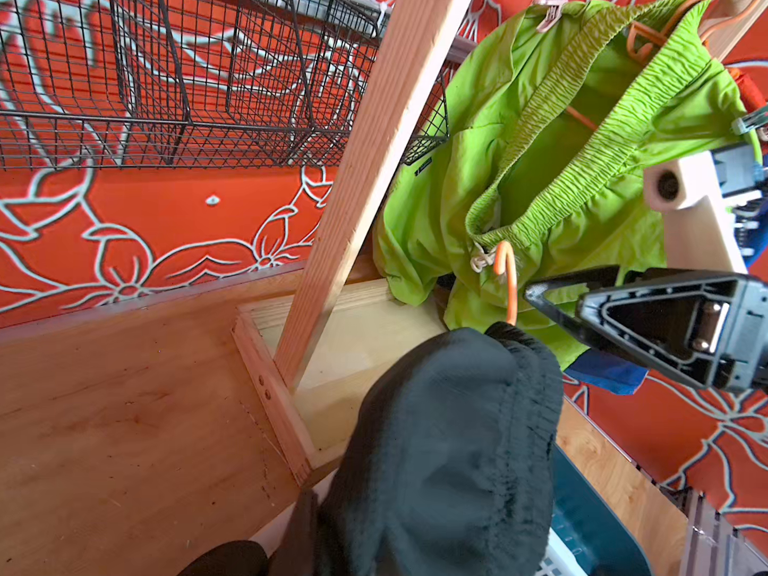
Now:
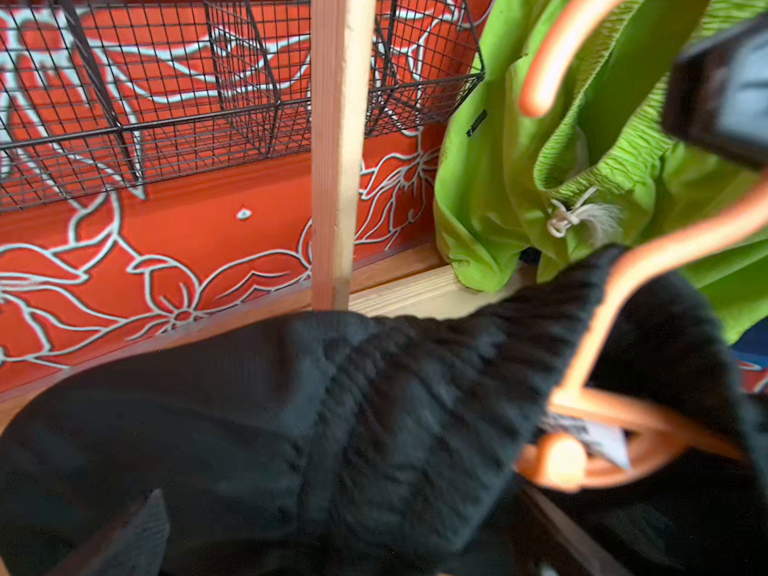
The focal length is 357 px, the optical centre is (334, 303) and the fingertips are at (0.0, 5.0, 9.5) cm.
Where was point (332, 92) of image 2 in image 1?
[375, 143]
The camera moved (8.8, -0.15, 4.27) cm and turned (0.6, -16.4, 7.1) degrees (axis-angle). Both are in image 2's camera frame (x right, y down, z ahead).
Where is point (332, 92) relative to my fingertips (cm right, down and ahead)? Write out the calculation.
Match in image 1: (375, 143)
Lens distortion: small
With the camera's turn undone = (375, 143) rotated by (-0.6, 16.4, -7.1) degrees = (462, 126)
Shift in x = 462 - 332 = 130 px
Pixels from centre = 462 - 334 = 128 px
Depth = (focal length * move right - pixels from centre * move ahead) / shift = (357 * 8.8 - 128 * 4.27) / 130 = (3141.6 - 546.56) / 130 = 2595.04 / 130 = 20.0 cm
Right of the camera ≈ -0.1 cm
Down from the camera ≈ -11.1 cm
Offset = (right, down, depth) - fingertips = (-0.1, -11.1, 20.0) - (0.0, 5.0, 9.5) = (-0.1, -16.1, 10.5) cm
Between the fingers? no
